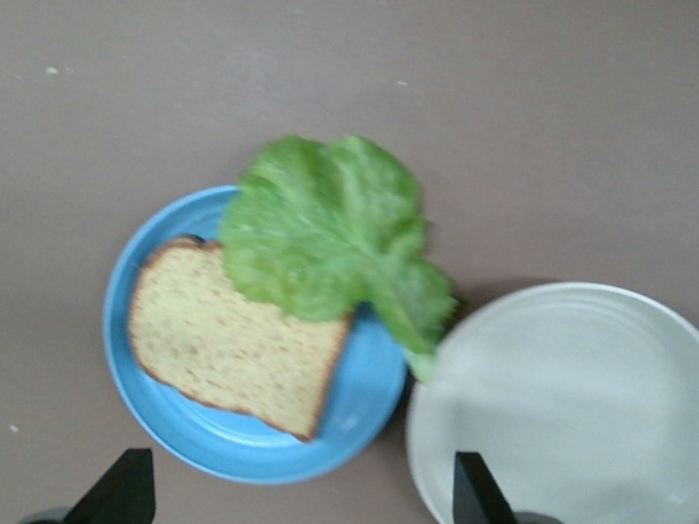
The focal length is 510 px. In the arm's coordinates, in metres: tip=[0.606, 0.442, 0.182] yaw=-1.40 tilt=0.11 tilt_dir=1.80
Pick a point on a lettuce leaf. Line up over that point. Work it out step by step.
Lettuce leaf: at (322, 229)
Going straight down, the gripper lands at: (354, 332)
Error right in the picture ≈ -0.016 m
Error up in the picture ≈ 0.071 m
Picture right, in the arm's axes = (cos(yaw), sin(yaw)) = (cos(-1.40), sin(-1.40)) = (0.170, -0.985)
Picture up, in the arm's axes = (-sin(yaw), cos(yaw)) = (0.985, 0.170)
Move = error right · picture right + error up · picture up = -0.016 · (0.170, -0.985) + 0.071 · (0.985, 0.170) = (0.067, 0.028) m
Target = tip + move = (0.606, 0.442) + (0.067, 0.028) = (0.673, 0.470) m
Distance to move = √(0.067² + 0.028²) = 0.073 m
Lined up to begin with (within 0.02 m)? 0.073 ≥ 0.02, so no
